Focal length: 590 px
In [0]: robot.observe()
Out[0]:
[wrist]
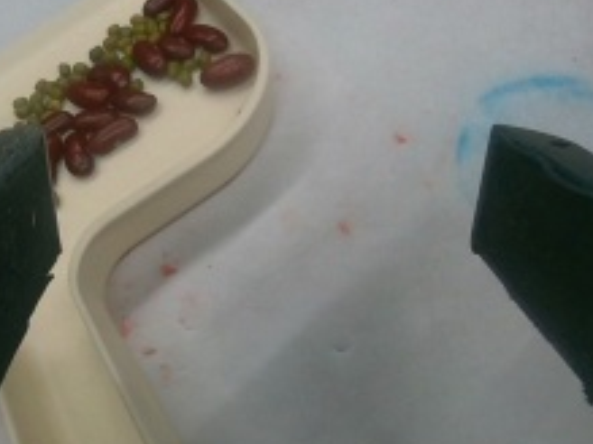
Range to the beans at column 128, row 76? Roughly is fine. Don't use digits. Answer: eighteen centimetres
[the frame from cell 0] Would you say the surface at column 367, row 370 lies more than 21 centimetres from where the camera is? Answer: no
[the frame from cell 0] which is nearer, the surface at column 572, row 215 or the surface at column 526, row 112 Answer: the surface at column 572, row 215
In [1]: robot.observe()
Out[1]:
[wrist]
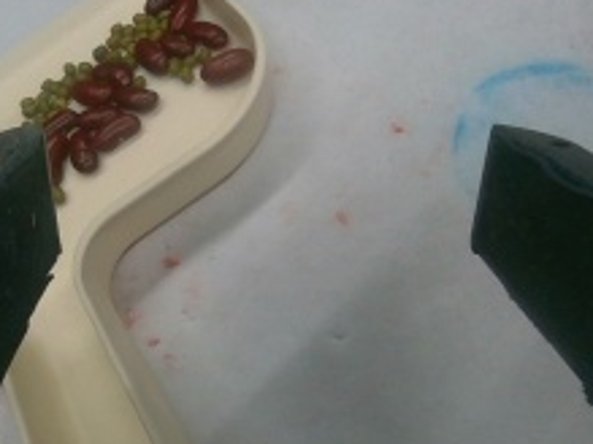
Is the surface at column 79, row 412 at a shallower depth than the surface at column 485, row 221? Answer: no
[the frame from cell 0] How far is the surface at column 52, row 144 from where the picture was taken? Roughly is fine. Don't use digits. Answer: seventeen centimetres
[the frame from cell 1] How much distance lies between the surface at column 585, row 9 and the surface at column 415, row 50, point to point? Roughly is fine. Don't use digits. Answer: four centimetres
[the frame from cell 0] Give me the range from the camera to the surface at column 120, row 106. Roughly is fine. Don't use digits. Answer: seventeen centimetres
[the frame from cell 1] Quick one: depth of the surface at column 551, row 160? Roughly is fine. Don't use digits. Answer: nine centimetres
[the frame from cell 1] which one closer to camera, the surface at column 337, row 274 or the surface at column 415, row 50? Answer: the surface at column 337, row 274
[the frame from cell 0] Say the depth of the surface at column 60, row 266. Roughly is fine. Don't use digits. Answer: fifteen centimetres
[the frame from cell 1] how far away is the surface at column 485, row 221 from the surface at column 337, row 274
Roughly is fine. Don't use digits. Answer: five centimetres
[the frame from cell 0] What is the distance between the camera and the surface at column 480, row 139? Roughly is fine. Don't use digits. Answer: fifteen centimetres
